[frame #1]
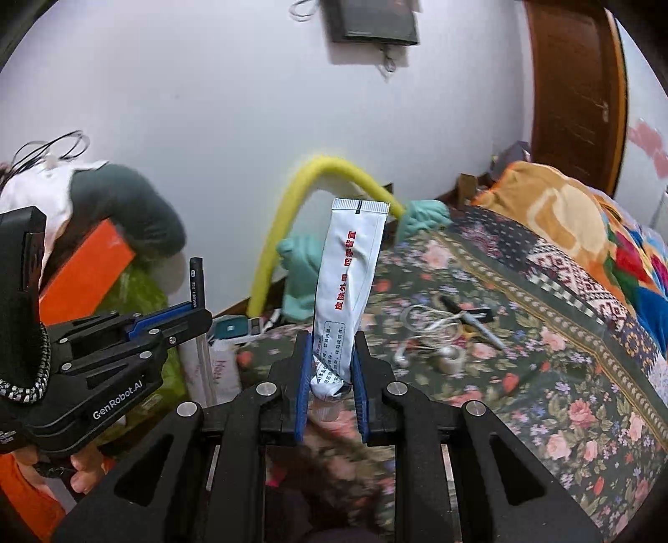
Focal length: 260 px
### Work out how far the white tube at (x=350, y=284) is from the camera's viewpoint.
about 112 millimeters

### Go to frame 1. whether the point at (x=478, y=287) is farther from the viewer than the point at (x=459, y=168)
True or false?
false

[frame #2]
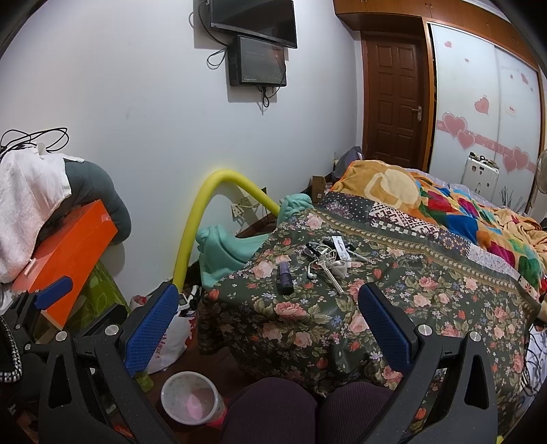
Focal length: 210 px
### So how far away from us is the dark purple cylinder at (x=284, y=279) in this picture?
about 436 millimeters

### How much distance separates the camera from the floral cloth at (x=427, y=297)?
about 379 millimeters

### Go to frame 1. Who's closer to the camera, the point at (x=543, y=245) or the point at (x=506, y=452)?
the point at (x=506, y=452)

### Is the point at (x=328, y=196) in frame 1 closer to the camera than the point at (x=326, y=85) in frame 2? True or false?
true

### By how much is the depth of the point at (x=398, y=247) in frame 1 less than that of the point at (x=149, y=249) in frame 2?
411 millimeters

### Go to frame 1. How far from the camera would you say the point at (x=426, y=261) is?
about 454 millimeters

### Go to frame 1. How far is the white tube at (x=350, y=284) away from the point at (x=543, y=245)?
about 503 millimeters

